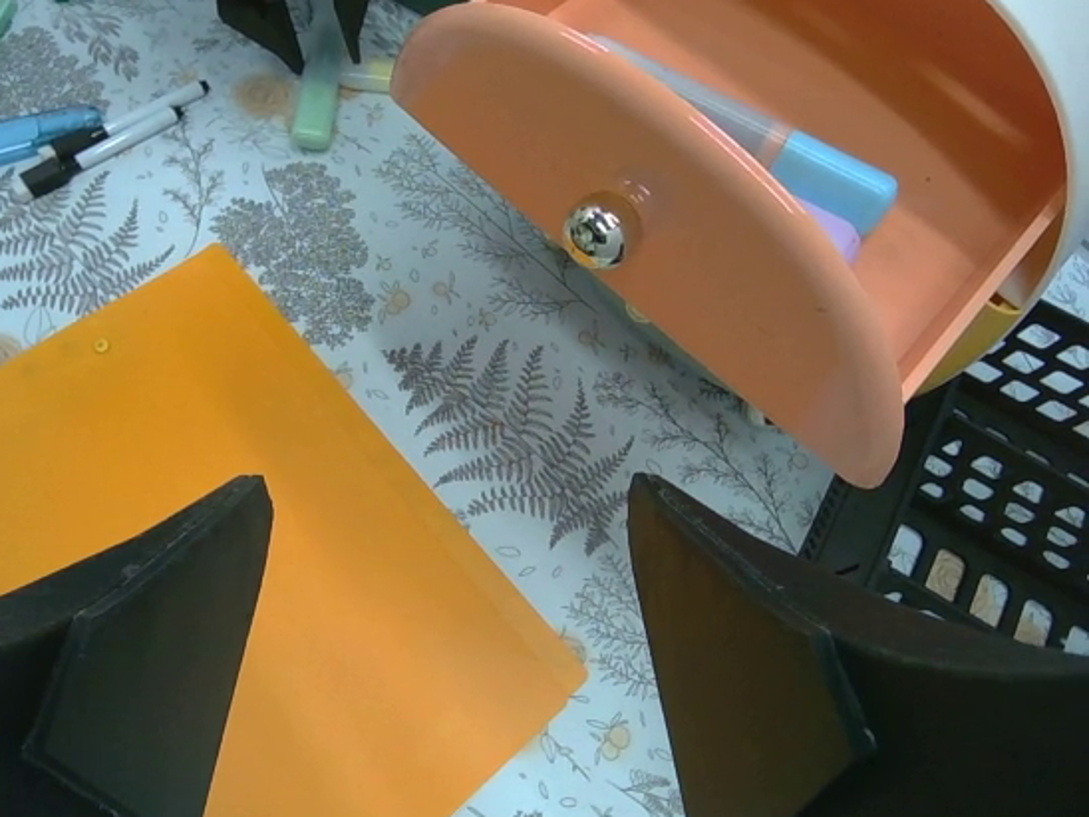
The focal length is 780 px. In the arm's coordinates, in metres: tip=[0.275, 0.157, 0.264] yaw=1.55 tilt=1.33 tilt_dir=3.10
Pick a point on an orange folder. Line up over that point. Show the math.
Orange folder: at (175, 406)
Spot straight below the gripper: (420, 660)
Gap right in the image ≈ -0.131 m
Gap up in the image ≈ 0.125 m
Image right, in the arm's axes = (cos(yaw), sin(yaw)) = (cos(1.55), sin(1.55)) = (0.021, 1.000)
Image up, in the arm's axes = (-sin(yaw), cos(yaw)) = (-1.000, 0.021)
Move = gap right * image right + gap up * image up = -0.131 * (0.021, 1.000) + 0.125 * (-1.000, 0.021) = (-0.128, -0.128) m
New position = tip + move = (0.275, 0.157) + (-0.128, -0.128) = (0.147, 0.029) m
Distance to move = sqrt((-0.128)^2 + (-0.128)^2) = 0.181 m
Lined up before the move (within 0.02 m)? 0.181 >= 0.02, so no
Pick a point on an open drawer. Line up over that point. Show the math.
Open drawer: at (672, 267)
Spot straight below the gripper: (420, 660)
Gap right in the image ≈ 0.069 m
Gap up in the image ≈ 0.086 m
Image right, in the arm's axes = (cos(yaw), sin(yaw)) = (cos(1.55), sin(1.55)) = (0.021, 1.000)
Image up, in the arm's axes = (-sin(yaw), cos(yaw)) = (-1.000, 0.021)
Move = gap right * image right + gap up * image up = 0.069 * (0.021, 1.000) + 0.086 * (-1.000, 0.021) = (-0.085, 0.071) m
New position = tip + move = (0.275, 0.157) + (-0.085, 0.071) = (0.190, 0.228) m
Distance to move = sqrt((-0.085)^2 + 0.071^2) = 0.111 m
Lined up before the move (within 0.02 m)? 0.111 >= 0.02, so no
